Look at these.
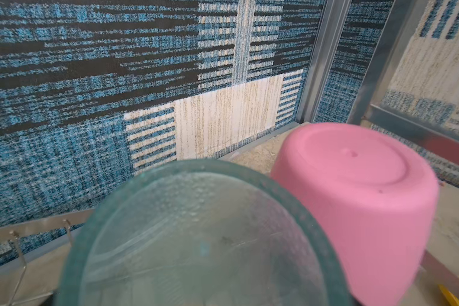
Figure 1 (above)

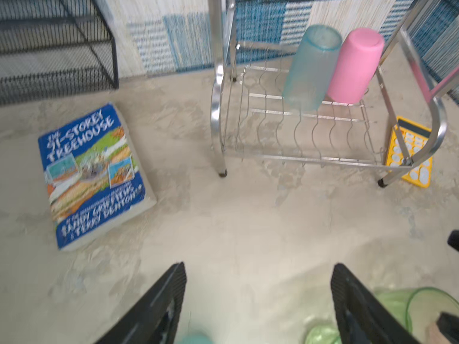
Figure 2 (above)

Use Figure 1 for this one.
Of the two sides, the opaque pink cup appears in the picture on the right.
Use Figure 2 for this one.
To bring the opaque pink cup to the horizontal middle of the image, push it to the left.
